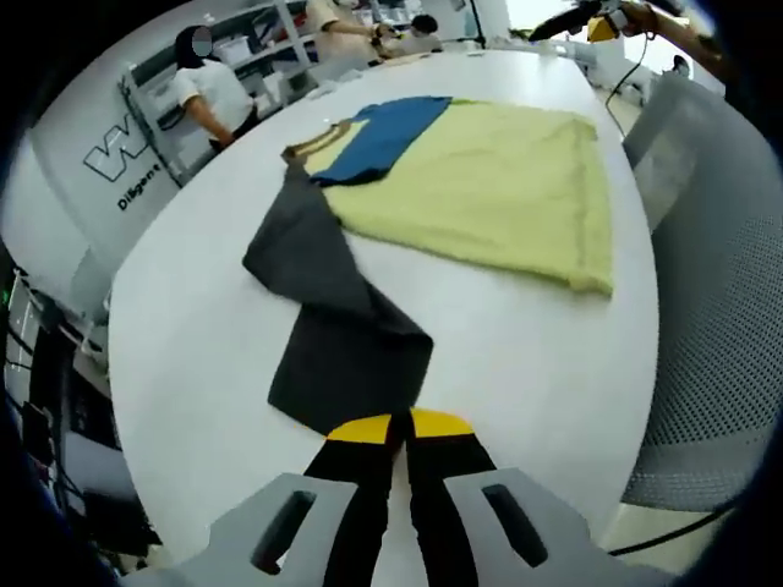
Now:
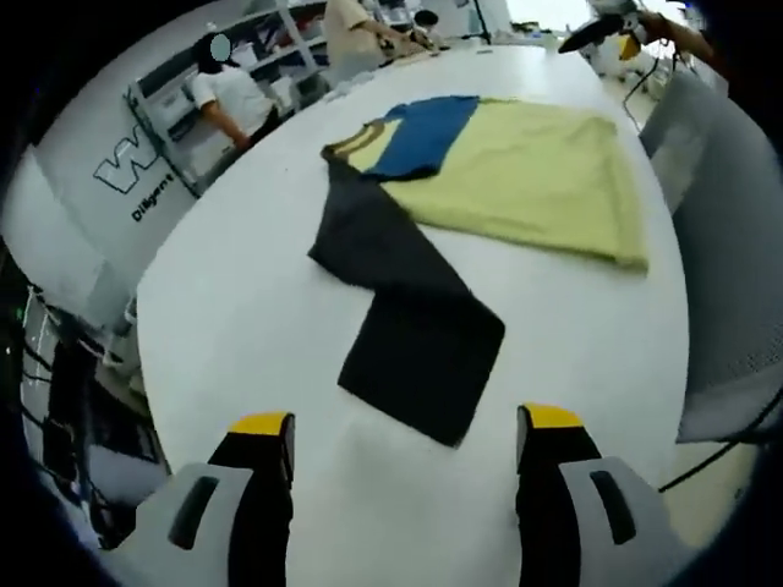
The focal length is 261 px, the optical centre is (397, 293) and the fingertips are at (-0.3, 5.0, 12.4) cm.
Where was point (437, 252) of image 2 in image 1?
[355, 265]
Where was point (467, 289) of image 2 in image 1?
[387, 307]
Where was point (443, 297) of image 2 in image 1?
[363, 312]
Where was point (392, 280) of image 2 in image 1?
[314, 293]
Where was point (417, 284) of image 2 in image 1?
[337, 298]
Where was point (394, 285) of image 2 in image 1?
[317, 298]
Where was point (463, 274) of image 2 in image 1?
[385, 290]
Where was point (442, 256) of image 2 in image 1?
[360, 269]
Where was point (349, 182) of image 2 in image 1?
[299, 186]
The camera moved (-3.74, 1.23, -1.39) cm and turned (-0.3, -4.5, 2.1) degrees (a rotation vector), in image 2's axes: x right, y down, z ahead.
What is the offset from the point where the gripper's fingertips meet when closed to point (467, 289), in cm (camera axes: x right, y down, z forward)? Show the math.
Same point in image 1: (387, 307)
Lens distortion: small
Without the rotation = (387, 307) rotated by (0.3, 4.5, -2.1) degrees = (408, 306)
Parallax in x = 408 - 467 = -59 px
Pixels from centre = 408 - 397 = 11 px
Depth = (focal length × move right - pixels from centre × move ahead) / parallax = (261 × (-3.74) - 11 × (-1.39)) / (-59) = (-976.14 - (-15.29)) / (-59) = -960.85 / (-59) = 16.3 cm
Right of the camera = (x - centre x) × depth / focal length = (467 - 397) × 16.3 / 261 = 4.4 cm
Down from the camera = (y - centre y) × depth / focal length = (289 - 293) × 16.3 / 261 = -0.2 cm
Offset = (right, down, depth) - fingertips = (4.4, -0.2, 16.3) - (-0.3, 5.0, 12.4) = (4.7, -5.2, 3.9) cm
Would the fingertips close on that exact spot? no
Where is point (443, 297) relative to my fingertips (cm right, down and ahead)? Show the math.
Same point in image 1: (363, 312)
Lens distortion: small
Without the rotation = (363, 312) rotated by (0.3, 4.5, -2.1) degrees = (384, 311)
Parallax in x = 384 - 443 = -59 px
Pixels from centre = 384 - 397 = -13 px
Depth = (focal length × move right - pixels from centre × move ahead) / parallax = (261 × (-3.74) - (-13) × (-1.39)) / (-59) = (-976.14 - 18.07) / (-59) = -994.21 / (-59) = 16.9 cm
Right of the camera = (x - centre x) × depth / focal length = (443 - 397) × 16.9 / 261 = 3.0 cm
Down from the camera = (y - centre y) × depth / focal length = (297 - 293) × 16.9 / 261 = 0.3 cm
Offset = (right, down, depth) - fingertips = (3.0, 0.3, 16.9) - (-0.3, 5.0, 12.4) = (3.3, -4.7, 4.5) cm
Would the fingertips close on that exact spot? no
